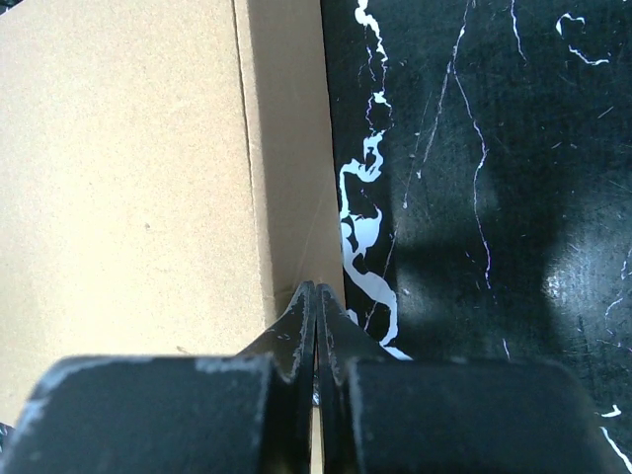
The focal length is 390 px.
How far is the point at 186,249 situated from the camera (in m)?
0.154

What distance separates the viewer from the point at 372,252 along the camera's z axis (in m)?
0.181

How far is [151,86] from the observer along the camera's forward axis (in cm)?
15.2

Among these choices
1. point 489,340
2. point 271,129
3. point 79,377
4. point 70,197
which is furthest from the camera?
point 70,197

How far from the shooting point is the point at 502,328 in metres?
0.159

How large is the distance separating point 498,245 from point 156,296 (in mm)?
145

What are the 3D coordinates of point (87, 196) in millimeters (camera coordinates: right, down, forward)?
(-110, -21, 181)

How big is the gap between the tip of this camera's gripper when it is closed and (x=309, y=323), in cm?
4.7

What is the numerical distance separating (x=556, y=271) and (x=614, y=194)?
33 millimetres

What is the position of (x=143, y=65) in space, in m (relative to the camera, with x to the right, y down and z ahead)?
(-0.070, -0.070, 0.153)

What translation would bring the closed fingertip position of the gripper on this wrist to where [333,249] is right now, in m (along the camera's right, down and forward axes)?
(0.008, -0.016, 0.032)

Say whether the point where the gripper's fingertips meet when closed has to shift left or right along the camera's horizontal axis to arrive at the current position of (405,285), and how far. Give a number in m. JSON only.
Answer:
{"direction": "right", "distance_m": 0.041}

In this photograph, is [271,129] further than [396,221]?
No

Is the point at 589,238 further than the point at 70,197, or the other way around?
the point at 70,197

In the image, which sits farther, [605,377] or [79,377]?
[605,377]

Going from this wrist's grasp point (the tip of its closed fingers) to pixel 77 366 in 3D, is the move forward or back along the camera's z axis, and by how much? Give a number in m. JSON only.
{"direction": "back", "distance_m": 0.116}

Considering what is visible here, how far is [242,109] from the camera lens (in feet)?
0.437

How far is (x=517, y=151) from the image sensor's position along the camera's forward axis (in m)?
0.148

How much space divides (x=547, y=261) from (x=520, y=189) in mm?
30

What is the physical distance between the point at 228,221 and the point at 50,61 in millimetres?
130

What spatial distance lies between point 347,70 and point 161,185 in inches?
3.80

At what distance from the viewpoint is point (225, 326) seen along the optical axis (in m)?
0.149

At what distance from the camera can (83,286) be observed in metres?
0.193

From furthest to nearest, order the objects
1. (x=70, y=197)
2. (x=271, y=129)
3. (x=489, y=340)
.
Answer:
1. (x=70, y=197)
2. (x=489, y=340)
3. (x=271, y=129)

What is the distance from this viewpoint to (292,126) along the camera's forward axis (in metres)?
0.152

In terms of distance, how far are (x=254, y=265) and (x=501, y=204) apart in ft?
0.326

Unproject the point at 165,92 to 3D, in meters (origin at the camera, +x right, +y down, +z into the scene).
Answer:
(-0.060, -0.058, 0.149)
